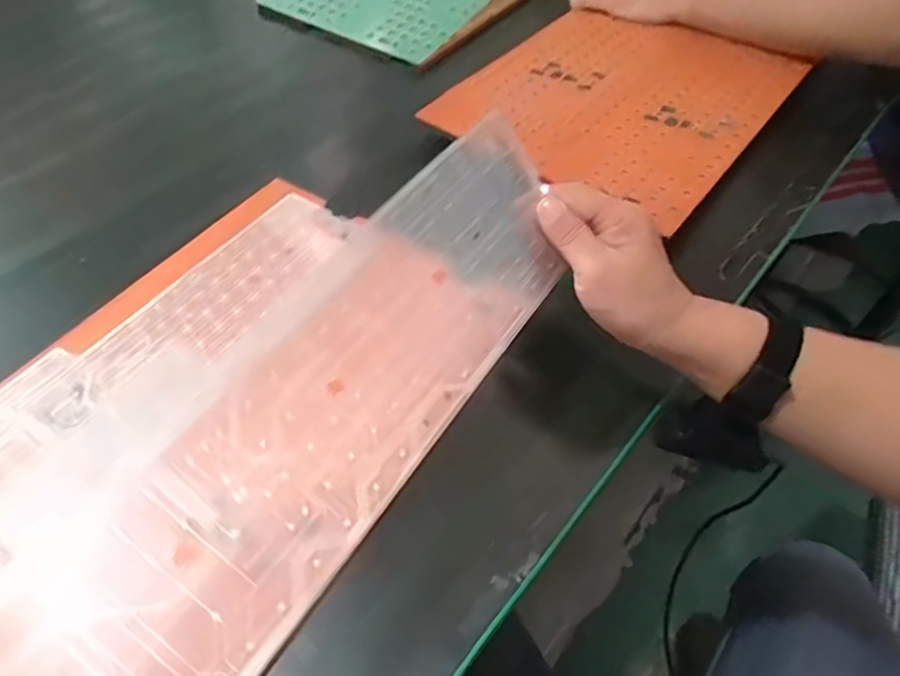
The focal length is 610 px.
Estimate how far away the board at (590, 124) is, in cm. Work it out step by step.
Edge pixels: (417, 116), (812, 65)
Physical size ≈ 42.4 cm
Size in pixels = sqrt((812 - 417)^2 + (116 - 65)^2) = 398 px
Distance = focal length * physical size / size in pixels = 610 * 42.4 / 398 = 65.0 cm
